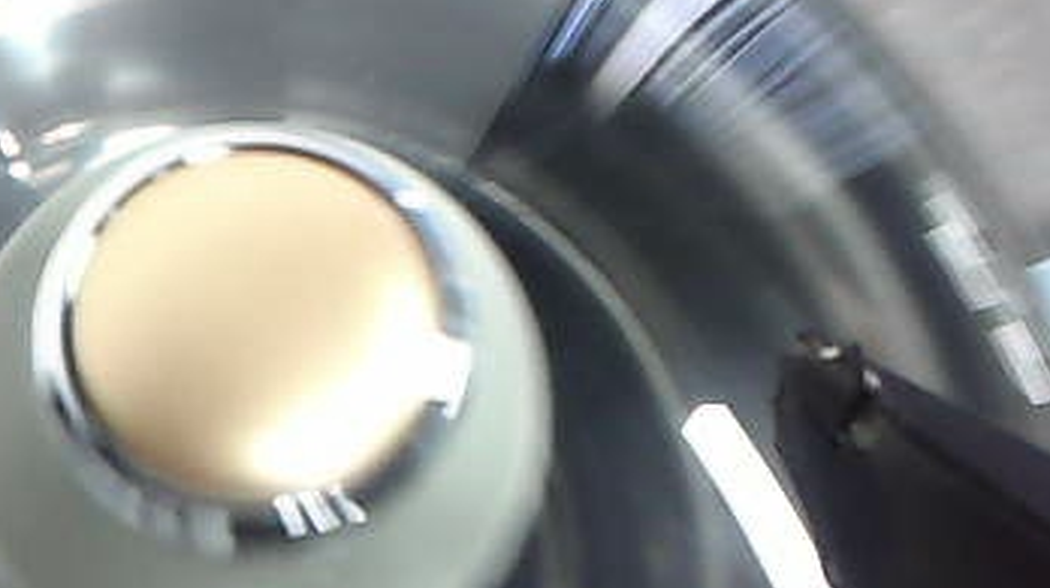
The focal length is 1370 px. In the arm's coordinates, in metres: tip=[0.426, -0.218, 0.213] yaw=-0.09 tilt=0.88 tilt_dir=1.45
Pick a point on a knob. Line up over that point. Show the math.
Knob: pixel (251, 423)
Going straight down, the gripper lands at: (319, 422)
Gap right in the image ~ -0.007 m
Gap up in the image ~ 0.000 m
Image right, in the arm's axes = (cos(yaw), sin(yaw)) = (cos(-0.09), sin(-0.09)) = (0.996, -0.090)
Image up, in the arm's axes = (-sin(yaw), cos(yaw)) = (0.090, 0.996)
Move = gap right * image right + gap up * image up = -0.007 * (0.996, -0.090) + 0.000 * (0.090, 0.996) = (-0.007, 0.001) m
Goal = tip + move = (0.426, -0.218) + (-0.007, 0.001) = (0.419, -0.217) m
Distance to move = sqrt((-0.007)**2 + 0.001**2) = 0.007 m
Lined up before the move (within 0.02 m)? 0.007 < 0.02, so yes
